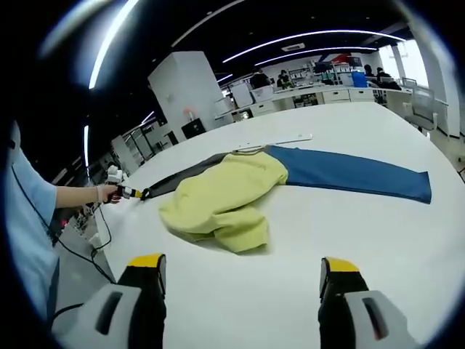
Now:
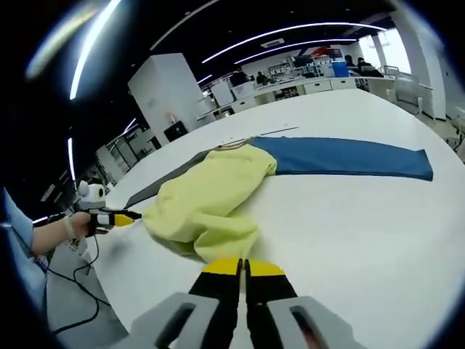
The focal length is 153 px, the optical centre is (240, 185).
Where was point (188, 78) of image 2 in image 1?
[208, 77]
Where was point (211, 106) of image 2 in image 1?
[230, 106]
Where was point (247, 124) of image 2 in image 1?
[264, 130]
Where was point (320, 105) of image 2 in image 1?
[335, 118]
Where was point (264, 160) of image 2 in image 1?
[276, 169]
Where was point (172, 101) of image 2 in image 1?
[191, 98]
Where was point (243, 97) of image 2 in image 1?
[262, 100]
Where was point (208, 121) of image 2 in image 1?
[226, 121]
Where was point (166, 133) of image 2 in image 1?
[183, 129]
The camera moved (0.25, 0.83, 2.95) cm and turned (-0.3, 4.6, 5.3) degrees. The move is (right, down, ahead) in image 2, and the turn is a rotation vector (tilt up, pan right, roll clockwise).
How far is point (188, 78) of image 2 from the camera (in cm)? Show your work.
Match in image 1: (208, 77)
Lens distortion: too large to triangulate
Depth by eye: about 255.7 cm
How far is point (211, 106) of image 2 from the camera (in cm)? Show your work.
Match in image 1: (230, 106)
Lens distortion: too large to triangulate
Depth by eye: about 238.2 cm
